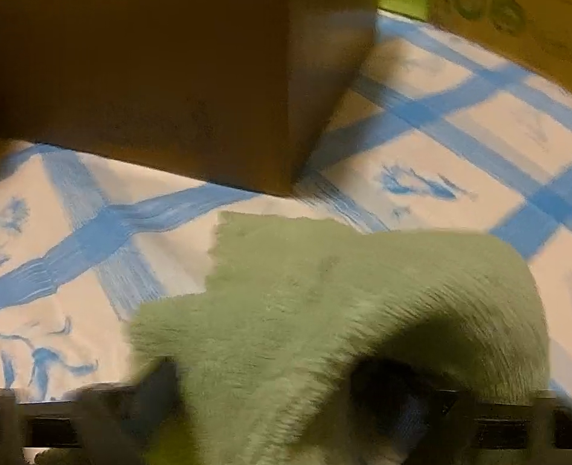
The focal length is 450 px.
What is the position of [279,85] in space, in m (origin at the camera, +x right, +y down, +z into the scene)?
(-0.002, -0.064, 0.189)

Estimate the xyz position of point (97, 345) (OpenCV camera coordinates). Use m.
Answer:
(-0.077, 0.046, 0.169)

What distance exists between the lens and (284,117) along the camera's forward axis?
7.89 inches

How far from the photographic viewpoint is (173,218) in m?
0.221

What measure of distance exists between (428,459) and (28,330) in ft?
0.566

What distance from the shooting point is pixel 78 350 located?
6.55 inches

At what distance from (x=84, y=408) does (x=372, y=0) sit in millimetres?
349

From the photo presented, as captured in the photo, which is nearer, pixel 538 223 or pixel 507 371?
pixel 507 371

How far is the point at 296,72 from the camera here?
19.3cm

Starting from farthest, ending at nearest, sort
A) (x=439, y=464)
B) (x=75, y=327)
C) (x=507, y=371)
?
(x=75, y=327) > (x=507, y=371) > (x=439, y=464)

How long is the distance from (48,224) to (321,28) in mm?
175

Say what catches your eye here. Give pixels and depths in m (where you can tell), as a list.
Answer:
- dark brown open box (167, 82): 0.205 m
- green fleece cloth (335, 285)

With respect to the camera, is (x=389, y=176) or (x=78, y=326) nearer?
(x=78, y=326)

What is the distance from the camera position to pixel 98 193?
235 millimetres

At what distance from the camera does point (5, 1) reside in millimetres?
195

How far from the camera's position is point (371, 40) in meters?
0.367

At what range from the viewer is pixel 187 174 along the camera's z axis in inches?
9.60

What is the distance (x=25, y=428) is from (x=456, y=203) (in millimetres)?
222
